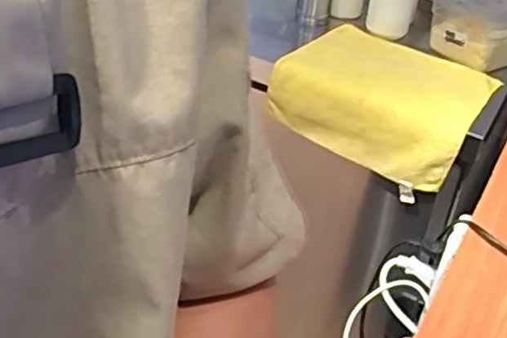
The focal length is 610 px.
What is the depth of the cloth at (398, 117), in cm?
92.4
